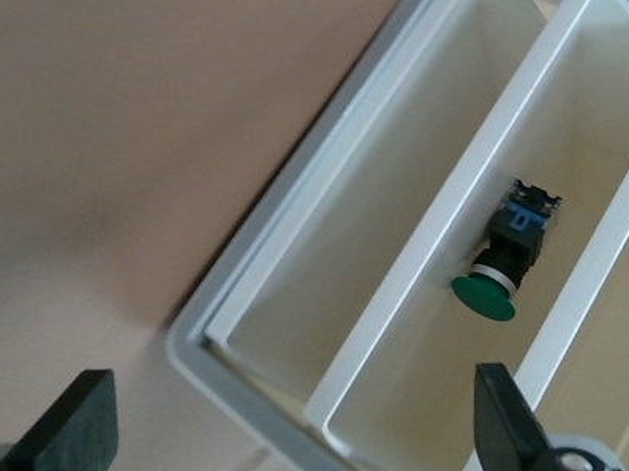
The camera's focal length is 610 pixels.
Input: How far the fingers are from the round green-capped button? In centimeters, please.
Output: 22.3
